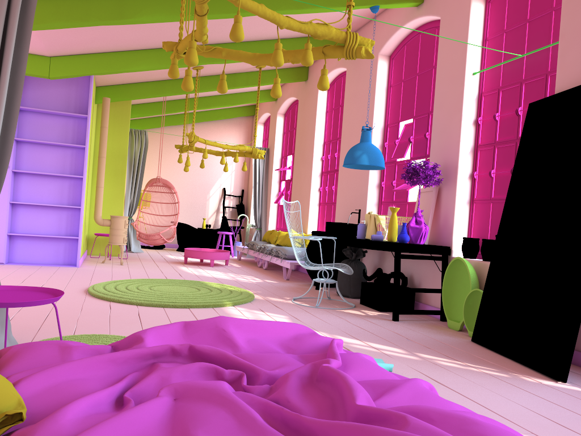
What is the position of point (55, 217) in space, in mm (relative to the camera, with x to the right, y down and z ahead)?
(-3662, -95, 7834)

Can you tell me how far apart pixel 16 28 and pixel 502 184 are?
14.7ft

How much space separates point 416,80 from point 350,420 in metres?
6.12

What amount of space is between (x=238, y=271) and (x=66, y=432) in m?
7.79

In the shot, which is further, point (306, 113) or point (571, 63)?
point (306, 113)

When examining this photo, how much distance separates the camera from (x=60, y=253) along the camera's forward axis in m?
7.88

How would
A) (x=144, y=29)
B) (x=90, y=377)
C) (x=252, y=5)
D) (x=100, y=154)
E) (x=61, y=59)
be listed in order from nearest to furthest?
(x=90, y=377)
(x=252, y=5)
(x=144, y=29)
(x=61, y=59)
(x=100, y=154)

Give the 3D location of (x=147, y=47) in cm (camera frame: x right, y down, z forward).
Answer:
(-203, -251, 715)

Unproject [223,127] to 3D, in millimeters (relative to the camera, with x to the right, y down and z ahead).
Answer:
(-1845, -2665, 13925)

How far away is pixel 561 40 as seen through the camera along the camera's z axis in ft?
14.1

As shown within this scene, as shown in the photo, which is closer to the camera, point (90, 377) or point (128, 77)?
point (90, 377)

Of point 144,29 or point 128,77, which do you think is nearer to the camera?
point 144,29

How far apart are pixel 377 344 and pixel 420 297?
80.8 inches

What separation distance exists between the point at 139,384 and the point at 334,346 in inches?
31.3

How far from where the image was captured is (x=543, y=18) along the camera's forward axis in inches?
189

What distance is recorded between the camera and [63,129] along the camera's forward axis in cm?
784

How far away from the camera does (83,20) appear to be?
5.08 meters

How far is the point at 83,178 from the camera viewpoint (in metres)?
7.74

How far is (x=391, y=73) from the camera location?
7440mm

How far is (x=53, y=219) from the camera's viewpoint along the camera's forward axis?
25.7 feet

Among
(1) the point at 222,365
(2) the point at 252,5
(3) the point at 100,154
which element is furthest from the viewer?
(3) the point at 100,154

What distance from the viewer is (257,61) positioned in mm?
4503

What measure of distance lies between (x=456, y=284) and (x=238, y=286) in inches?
120
